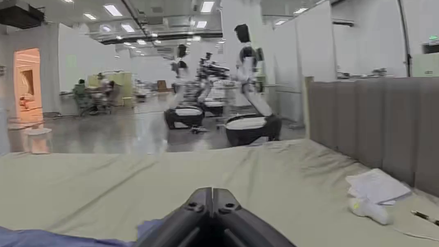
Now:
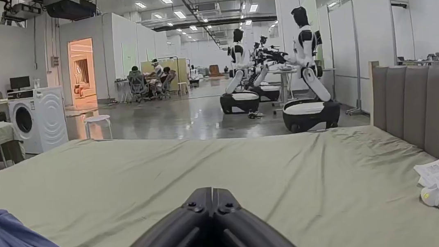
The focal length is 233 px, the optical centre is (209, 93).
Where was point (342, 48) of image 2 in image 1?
[286, 65]
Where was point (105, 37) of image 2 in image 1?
[51, 48]
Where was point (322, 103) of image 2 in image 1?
[263, 118]
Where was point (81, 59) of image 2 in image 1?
[27, 70]
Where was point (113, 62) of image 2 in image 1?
[58, 74]
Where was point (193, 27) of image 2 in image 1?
[140, 41]
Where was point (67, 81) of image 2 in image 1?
[12, 92]
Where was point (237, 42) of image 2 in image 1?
[181, 57]
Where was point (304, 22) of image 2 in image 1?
[246, 39]
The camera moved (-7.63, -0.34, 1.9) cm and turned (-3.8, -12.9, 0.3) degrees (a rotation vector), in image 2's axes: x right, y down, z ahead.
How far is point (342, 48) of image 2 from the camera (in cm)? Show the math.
Same point in image 1: (286, 65)
Lens distortion: too large to triangulate
Estimated depth ~ 369.3 cm
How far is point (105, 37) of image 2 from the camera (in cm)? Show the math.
Same point in image 1: (51, 48)
Lens distortion: too large to triangulate
Estimated depth ~ 740.4 cm
